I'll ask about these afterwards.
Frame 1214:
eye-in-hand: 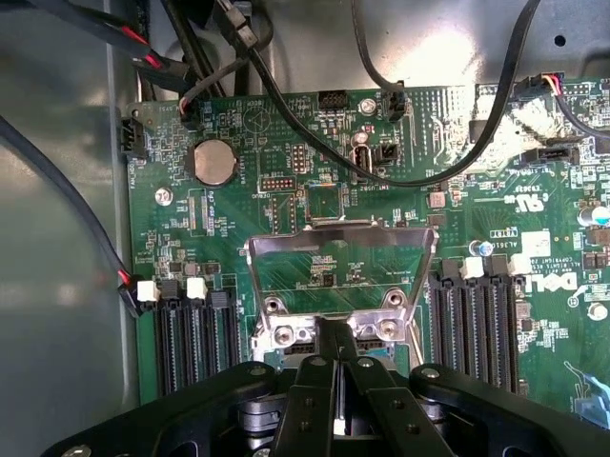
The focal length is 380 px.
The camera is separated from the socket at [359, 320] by 16.1 centimeters.
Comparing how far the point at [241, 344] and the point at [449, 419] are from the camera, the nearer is the point at [449, 419].
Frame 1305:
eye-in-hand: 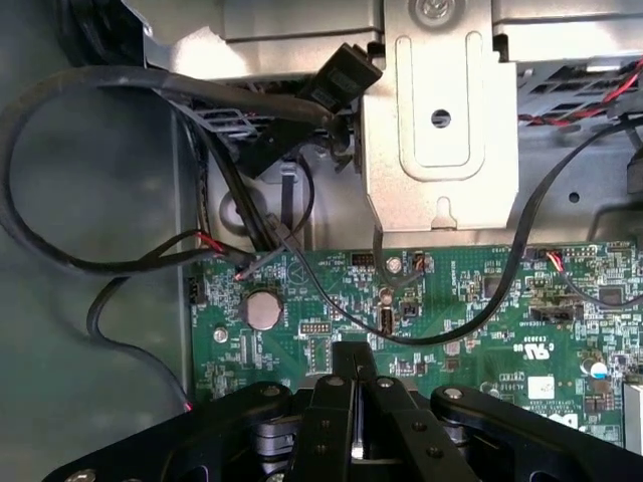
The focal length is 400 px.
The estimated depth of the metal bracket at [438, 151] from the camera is 12.4 centimeters.
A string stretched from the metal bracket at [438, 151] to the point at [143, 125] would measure 13.1 centimeters.
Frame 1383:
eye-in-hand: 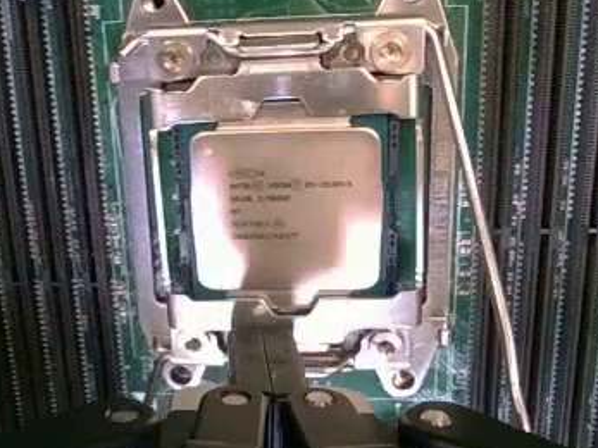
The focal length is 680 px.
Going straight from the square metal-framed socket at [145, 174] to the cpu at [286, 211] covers 3.4 centimeters.
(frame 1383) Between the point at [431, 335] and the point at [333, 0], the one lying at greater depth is the point at [431, 335].
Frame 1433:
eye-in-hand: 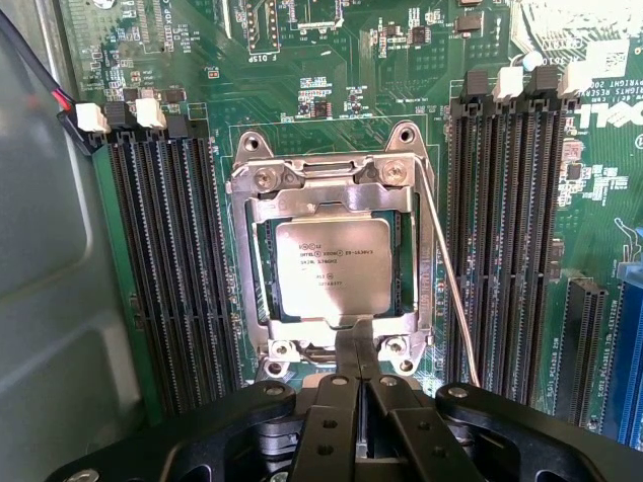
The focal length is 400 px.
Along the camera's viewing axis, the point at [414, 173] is 14.1 centimeters out.
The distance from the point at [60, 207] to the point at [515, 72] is 15.5 centimeters.
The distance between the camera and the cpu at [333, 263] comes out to 15.2 centimeters.
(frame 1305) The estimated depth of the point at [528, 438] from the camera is 8.4 centimeters.
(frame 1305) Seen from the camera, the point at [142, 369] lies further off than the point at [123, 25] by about 4.2 centimeters.
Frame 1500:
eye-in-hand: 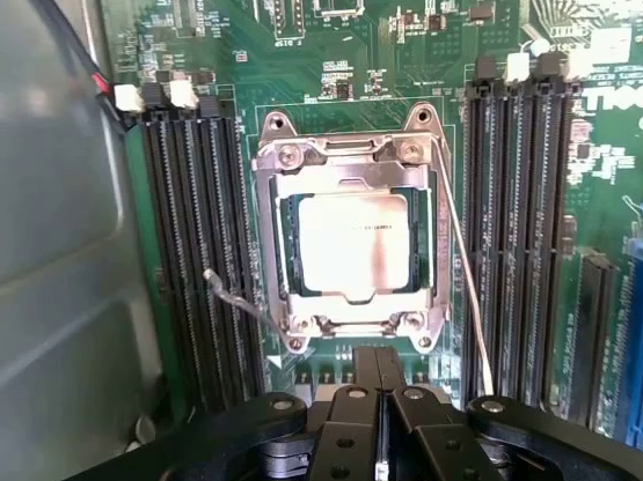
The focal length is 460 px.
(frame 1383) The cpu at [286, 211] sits 15.8 centimeters from the camera.
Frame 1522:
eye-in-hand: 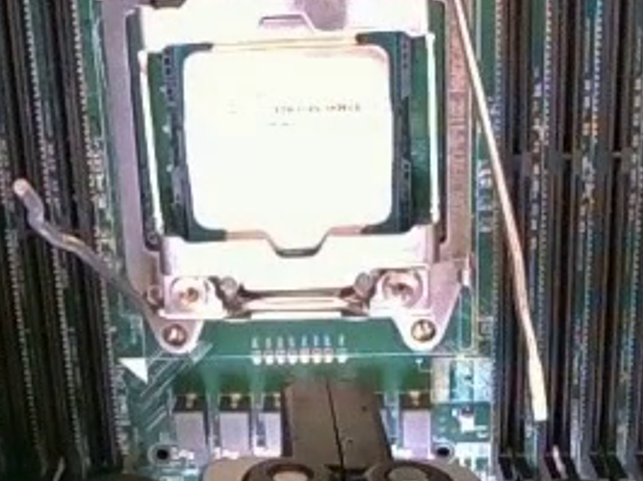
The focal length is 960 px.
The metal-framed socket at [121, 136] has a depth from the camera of 20.2 centimeters.
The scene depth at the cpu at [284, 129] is 19.8 centimeters.
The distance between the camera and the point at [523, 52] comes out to 19.4 centimeters.
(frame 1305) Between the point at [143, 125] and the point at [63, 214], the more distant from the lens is the point at [143, 125].
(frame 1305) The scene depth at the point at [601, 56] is 12.5 centimeters.
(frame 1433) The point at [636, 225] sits 14.6 centimeters from the camera.
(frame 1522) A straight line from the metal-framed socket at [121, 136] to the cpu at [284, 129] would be 3.5 centimeters long.
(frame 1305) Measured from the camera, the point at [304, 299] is 21.1 centimeters away.
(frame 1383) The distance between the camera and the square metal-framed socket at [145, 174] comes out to 15.8 centimeters.
